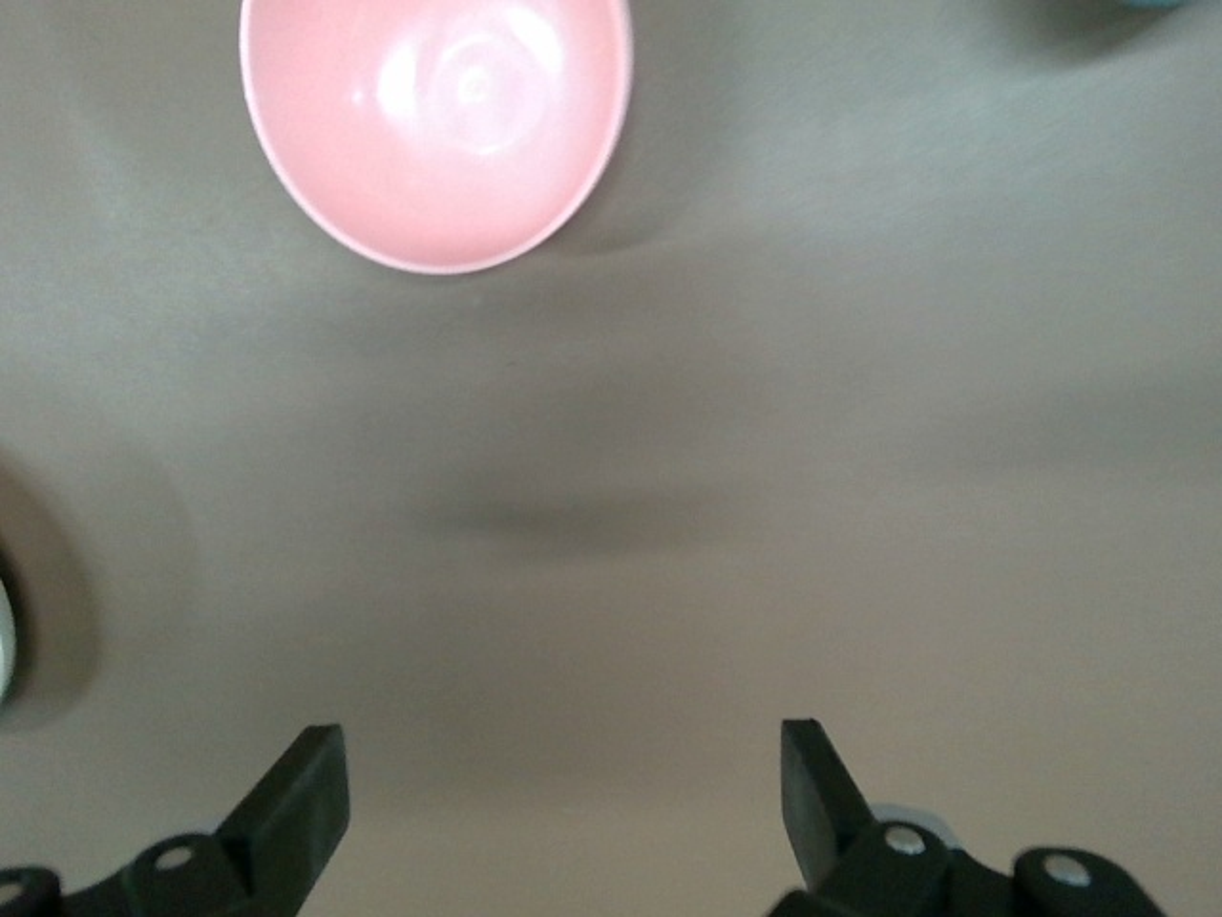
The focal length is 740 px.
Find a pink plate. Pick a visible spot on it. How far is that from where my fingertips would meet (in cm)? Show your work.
Where the fingertips would meet: pixel (567, 730), depth ≈ 16.4 cm
Pink plate: pixel (440, 132), depth ≈ 29.0 cm
Ahead = object depth − fingertip depth = 29.0 − 16.4 = 12.6 cm
Right of the fingertips ≈ -5.9 cm
Down from the fingertips ≈ -19.0 cm
Total distance = √(ahead² + right² + down²) = √(12.6² + (-5.9)² + (-19.0)²) = 23.5 cm
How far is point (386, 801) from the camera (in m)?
0.421
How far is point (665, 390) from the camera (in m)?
0.321
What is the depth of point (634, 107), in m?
0.288
